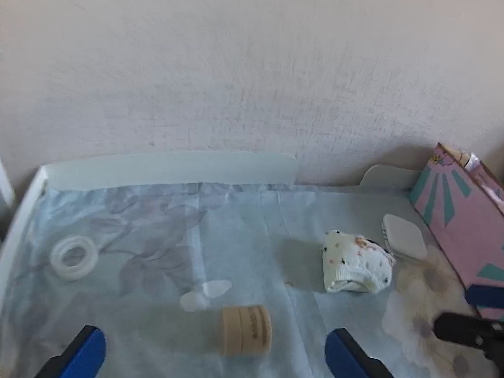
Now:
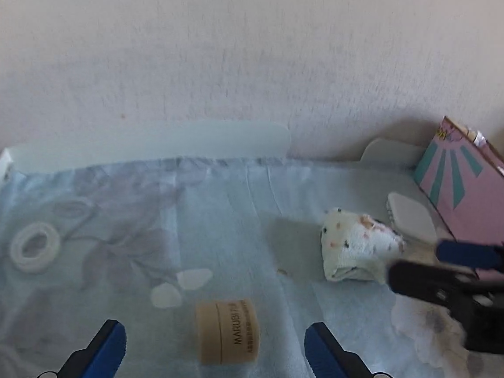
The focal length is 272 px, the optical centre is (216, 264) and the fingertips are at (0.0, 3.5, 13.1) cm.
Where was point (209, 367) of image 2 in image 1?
[229, 360]
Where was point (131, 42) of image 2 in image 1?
[163, 79]
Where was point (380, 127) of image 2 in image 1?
[378, 155]
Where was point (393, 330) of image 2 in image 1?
[383, 333]
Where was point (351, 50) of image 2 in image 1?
[352, 87]
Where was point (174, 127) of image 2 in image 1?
[197, 155]
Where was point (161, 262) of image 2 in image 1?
[189, 274]
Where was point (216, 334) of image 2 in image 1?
[238, 332]
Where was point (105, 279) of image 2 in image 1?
[140, 287]
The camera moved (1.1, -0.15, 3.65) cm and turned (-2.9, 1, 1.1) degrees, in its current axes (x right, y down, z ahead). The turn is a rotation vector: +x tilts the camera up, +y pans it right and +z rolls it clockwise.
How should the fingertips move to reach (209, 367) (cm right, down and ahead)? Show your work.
Same point in image 1: (229, 360)
Lens distortion: small
With the camera's turn undone = (229, 360) rotated by (2.9, -1, -1.1) degrees = (226, 344)
Shift in y = 344 − 367 = -23 px
Pixels from centre = 344 − 264 = 80 px
Depth = (focal length × move down − pixels from centre × move ahead) ÷ shift = (272 × (-0.15) − 80 × 3.65) ÷ (-23) = (-40.8 − 292) ÷ (-23) = -332.8 ÷ (-23) = 14.5 cm
Right of the camera ≈ -0.4 cm
Down from the camera ≈ 5.8 cm
Offset = (right, down, depth) − fingertips = (-0.4, 5.8, 14.5) − (0.0, 3.5, 13.1) = (-0.4, 2.3, 1.4) cm
Between the fingers? no
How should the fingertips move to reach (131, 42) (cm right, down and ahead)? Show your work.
Same point in image 1: (163, 79)
Lens distortion: too large to triangulate
Estimated depth ≈ 14.2 cm
Right of the camera ≈ -6.2 cm
Down from the camera ≈ -16.3 cm
Offset = (right, down, depth) − fingertips = (-6.2, -16.3, 14.2) − (0.0, 3.5, 13.1) = (-6.2, -19.8, 1.1) cm
Between the fingers? no
